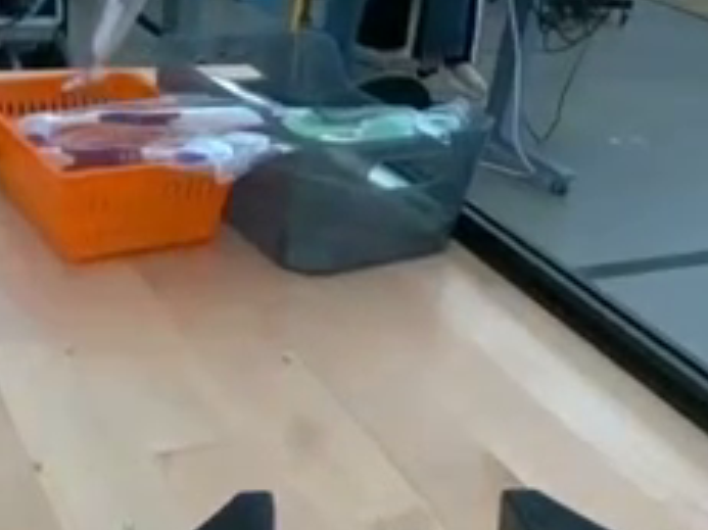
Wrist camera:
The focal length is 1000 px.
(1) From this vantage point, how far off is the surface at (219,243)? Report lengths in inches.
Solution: About 22.6 in.
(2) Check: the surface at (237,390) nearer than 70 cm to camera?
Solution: Yes
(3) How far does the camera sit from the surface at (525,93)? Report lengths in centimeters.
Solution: About 345.0 cm from the camera.
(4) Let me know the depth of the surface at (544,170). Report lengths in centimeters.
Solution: Approximately 321.6 cm.
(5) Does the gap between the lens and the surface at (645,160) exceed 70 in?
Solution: Yes
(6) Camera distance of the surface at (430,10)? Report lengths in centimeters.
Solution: I'd estimate 356.3 cm.
